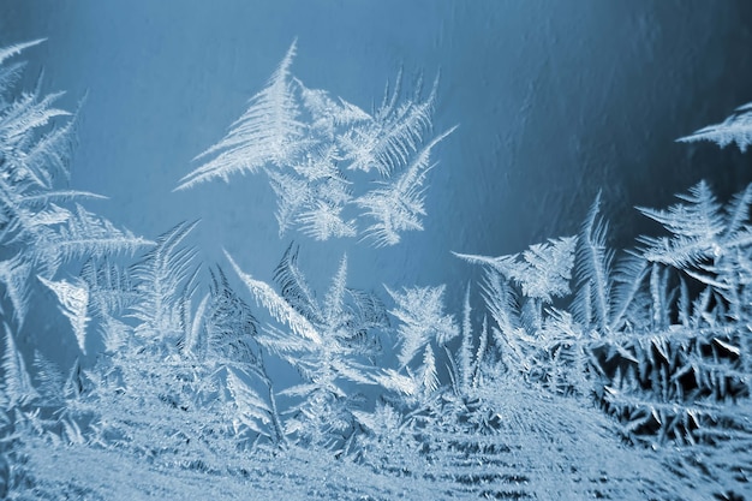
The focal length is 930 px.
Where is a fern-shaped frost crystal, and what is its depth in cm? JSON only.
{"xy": [330, 159], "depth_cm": 12.4}
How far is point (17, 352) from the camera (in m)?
0.13
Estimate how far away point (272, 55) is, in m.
0.13
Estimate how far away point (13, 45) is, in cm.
12.9
